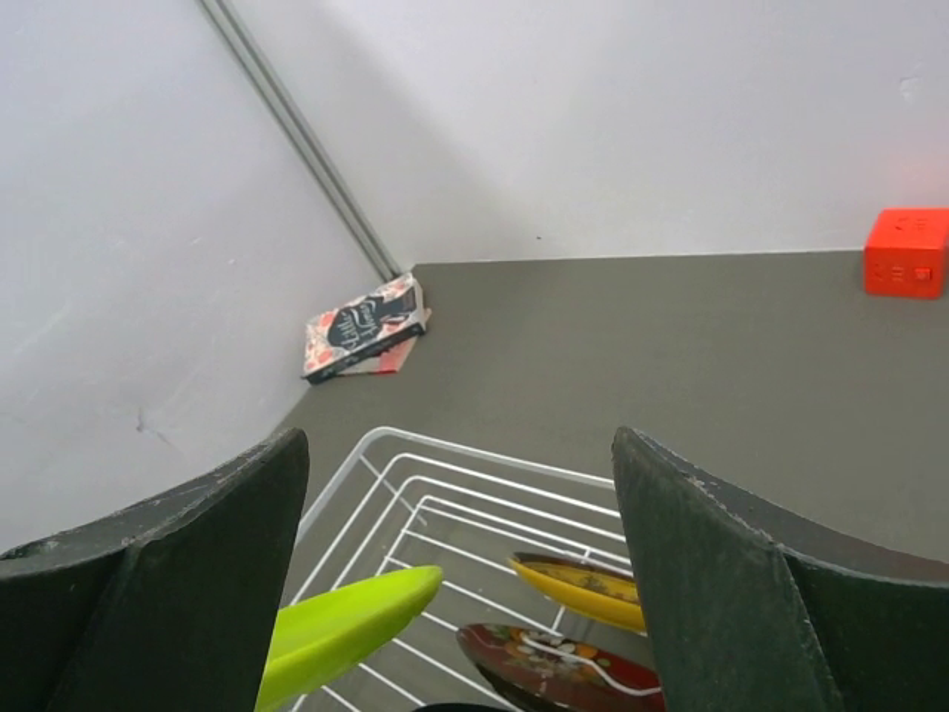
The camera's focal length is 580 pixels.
Query: How much more forward travel do the fingers need to be level with the yellow plate @ (x=595, y=592)? [centimeters] Leave out the unit.
Result: 3.2
Query: Is the red plate @ (x=531, y=678) positioned to the left or right of the gripper in this frame?
Result: right
Query: How much lateral travel brings the tool tip in line with the yellow plate @ (x=595, y=592)? [centimeters] Leave out the unit. Count left as positive.
Result: -7.4
Query: Depth reading at the red plate @ (x=531, y=678)? [centimeters] Leave out the unit.
Result: 31.4
